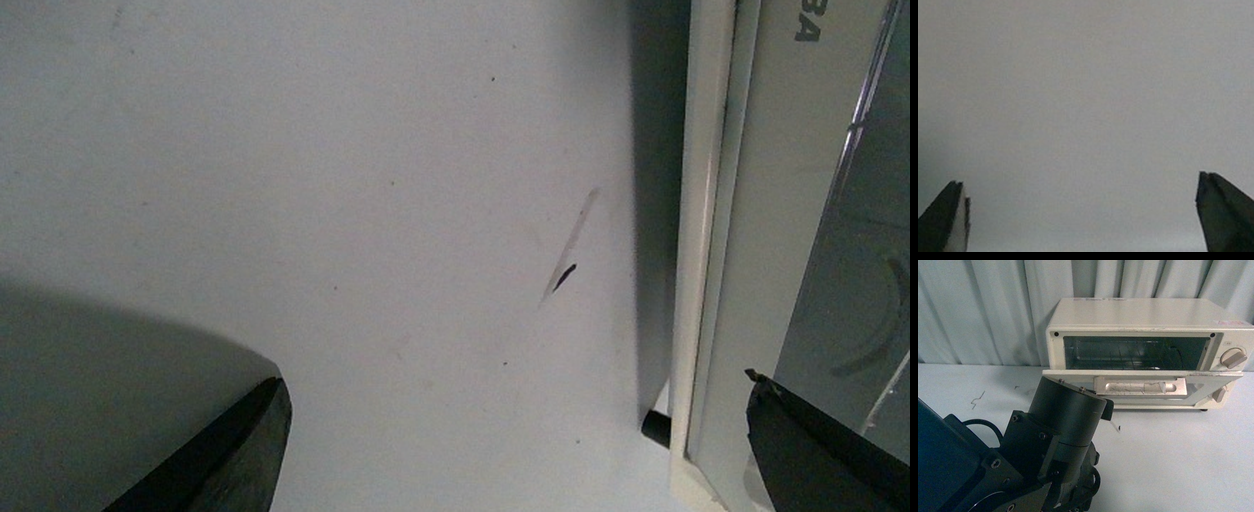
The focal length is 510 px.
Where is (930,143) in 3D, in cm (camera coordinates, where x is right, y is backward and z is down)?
(-10.1, -32.5, 1.1)

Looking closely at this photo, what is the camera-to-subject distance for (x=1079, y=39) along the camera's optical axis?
1.126 feet

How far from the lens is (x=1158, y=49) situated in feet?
1.089

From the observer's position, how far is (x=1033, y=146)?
1.035 feet

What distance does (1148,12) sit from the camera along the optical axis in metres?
0.344

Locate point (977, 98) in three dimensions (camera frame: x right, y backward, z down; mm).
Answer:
(-72, -335, -18)

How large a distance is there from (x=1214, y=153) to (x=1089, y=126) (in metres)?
0.072

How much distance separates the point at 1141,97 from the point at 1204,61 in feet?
0.148

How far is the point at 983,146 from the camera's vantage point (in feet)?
1.049

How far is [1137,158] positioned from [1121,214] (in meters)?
0.033

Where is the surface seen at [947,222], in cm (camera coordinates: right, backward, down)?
(-2.3, -8.6, 1.6)

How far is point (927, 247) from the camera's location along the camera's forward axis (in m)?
0.080

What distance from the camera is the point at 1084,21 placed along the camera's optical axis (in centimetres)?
34.8

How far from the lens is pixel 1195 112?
0.311 meters

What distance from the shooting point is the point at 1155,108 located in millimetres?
315
